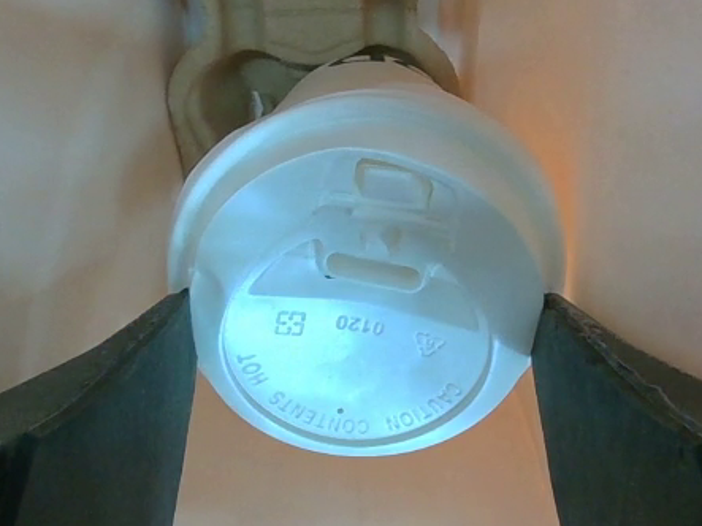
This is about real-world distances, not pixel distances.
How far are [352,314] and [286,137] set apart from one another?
3.9 centimetres

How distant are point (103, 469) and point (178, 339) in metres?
0.04

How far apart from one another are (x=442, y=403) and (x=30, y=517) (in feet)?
0.31

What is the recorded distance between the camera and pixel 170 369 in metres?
0.12

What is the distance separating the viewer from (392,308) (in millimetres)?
141

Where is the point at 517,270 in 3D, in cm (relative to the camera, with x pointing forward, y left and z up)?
(13.6, -3.3, -0.1)

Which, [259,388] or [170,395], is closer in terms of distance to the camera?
[170,395]

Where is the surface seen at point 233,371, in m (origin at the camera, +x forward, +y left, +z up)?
(0.147, 0.025, -0.023)

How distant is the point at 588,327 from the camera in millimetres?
119

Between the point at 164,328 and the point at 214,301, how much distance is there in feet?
0.07

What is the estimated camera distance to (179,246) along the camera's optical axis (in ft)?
0.47

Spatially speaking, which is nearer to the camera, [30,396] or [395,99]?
[30,396]

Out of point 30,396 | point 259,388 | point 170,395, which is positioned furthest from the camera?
point 259,388

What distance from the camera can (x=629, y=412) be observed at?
0.300ft

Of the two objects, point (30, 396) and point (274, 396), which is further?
point (274, 396)

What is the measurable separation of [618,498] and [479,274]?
0.172ft

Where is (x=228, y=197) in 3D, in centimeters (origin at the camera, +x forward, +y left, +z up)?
(13.3, 2.4, 1.3)

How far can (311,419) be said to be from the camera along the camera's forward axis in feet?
0.51

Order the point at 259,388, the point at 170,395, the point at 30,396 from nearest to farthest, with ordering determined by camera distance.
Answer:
the point at 30,396 < the point at 170,395 < the point at 259,388

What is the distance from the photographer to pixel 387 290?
0.458 ft

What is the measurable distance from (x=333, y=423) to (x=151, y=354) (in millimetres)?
55

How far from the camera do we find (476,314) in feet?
0.46

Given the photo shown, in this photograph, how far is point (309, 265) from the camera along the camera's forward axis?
0.14 metres
